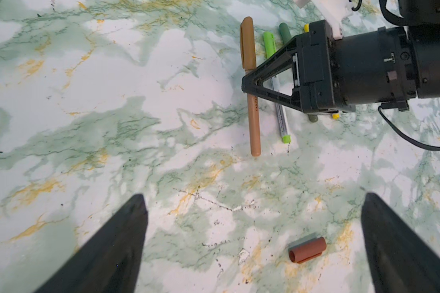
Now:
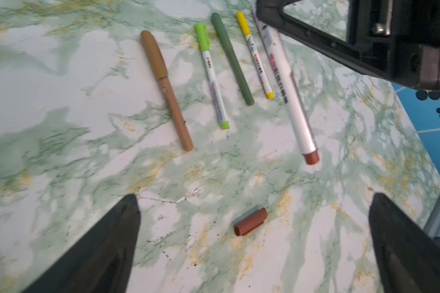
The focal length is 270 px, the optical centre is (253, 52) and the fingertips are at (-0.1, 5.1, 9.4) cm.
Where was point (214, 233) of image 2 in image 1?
[268, 253]
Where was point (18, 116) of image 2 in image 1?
[104, 98]
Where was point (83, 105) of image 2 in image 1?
[157, 97]
